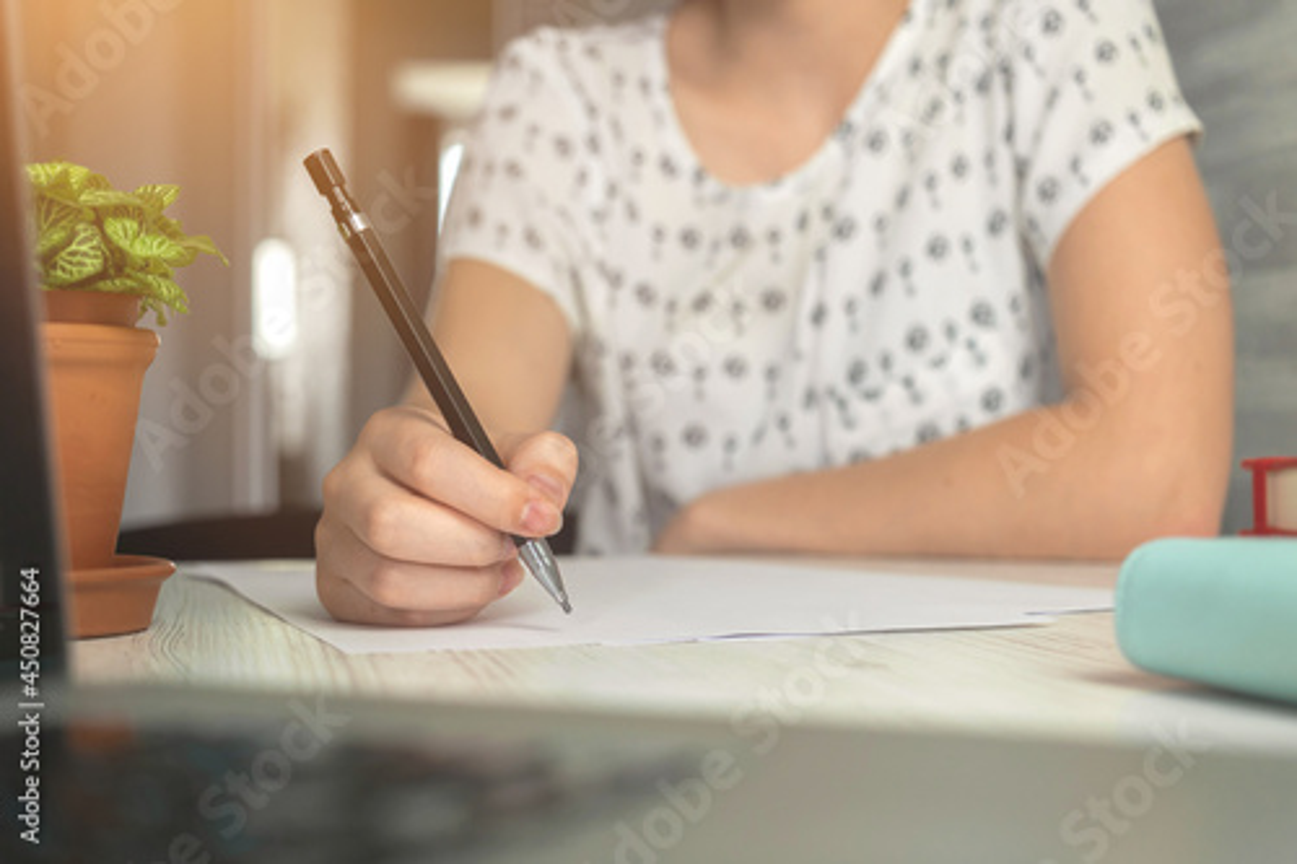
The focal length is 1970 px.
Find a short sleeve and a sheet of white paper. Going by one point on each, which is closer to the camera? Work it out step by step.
Short sleeve: at (520, 175), depth ≈ 120.9 cm
Sheet of white paper: at (675, 603), depth ≈ 63.4 cm
Depths: 63.4 < 120.9
Closer: sheet of white paper
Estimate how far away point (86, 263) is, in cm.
54.3
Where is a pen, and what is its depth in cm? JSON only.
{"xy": [421, 343], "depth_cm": 58.9}
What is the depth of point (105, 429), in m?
0.547
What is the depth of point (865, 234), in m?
1.197
